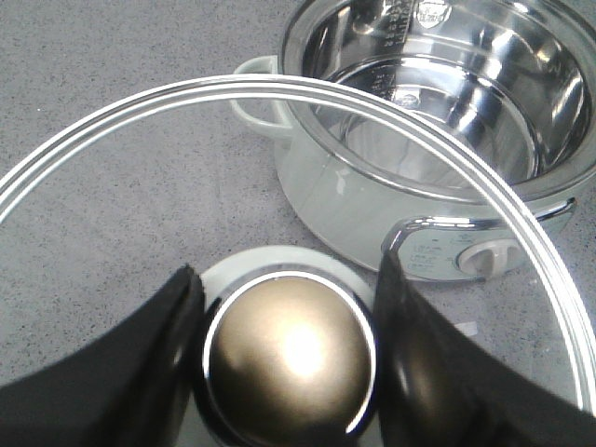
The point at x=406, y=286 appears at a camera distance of 10.7 cm.
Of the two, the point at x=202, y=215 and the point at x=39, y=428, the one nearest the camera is the point at x=39, y=428.
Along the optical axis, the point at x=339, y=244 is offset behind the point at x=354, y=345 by 24.3 cm.
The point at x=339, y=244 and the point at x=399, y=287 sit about 23.7 cm from each other.
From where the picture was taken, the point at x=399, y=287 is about 10.9 cm away.
